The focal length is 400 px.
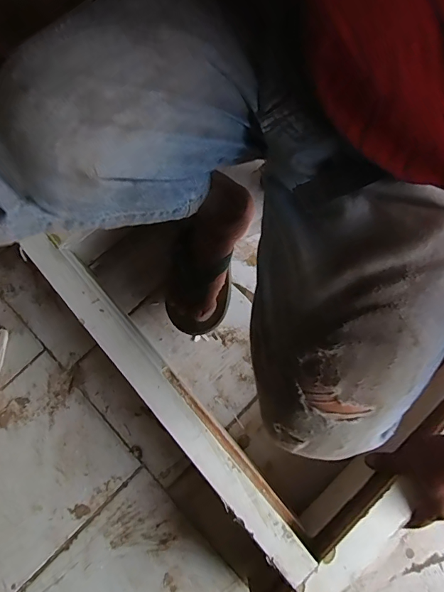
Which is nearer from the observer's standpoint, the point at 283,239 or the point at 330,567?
the point at 283,239

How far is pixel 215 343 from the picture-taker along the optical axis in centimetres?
66.6

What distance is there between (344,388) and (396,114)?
222mm

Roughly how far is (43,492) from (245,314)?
0.416 meters

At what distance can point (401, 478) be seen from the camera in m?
0.498

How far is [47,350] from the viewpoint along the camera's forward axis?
0.661 m

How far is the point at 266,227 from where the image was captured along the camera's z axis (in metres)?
0.437

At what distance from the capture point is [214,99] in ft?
0.992

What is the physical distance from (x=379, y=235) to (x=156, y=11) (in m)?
0.251

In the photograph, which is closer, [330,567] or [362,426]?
[362,426]

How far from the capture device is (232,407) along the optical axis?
0.647m

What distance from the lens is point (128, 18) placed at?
257mm

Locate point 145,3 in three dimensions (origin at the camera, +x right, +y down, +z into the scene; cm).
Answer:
(-5.3, -20.4, 26.3)

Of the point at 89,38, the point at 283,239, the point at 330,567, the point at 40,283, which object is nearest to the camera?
the point at 89,38

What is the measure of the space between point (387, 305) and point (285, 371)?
10.8 cm

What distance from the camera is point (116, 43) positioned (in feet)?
0.820

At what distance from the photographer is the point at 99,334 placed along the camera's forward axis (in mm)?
529

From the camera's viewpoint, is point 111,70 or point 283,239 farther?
point 283,239

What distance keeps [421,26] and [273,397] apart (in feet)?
0.987

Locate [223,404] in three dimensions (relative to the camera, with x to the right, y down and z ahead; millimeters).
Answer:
(2, 172, 646)

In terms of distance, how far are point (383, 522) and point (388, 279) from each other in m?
0.319

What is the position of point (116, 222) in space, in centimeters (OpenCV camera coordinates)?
(-10.2, -7.1, 37.7)

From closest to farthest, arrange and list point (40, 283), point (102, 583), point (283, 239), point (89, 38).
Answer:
1. point (89, 38)
2. point (283, 239)
3. point (102, 583)
4. point (40, 283)
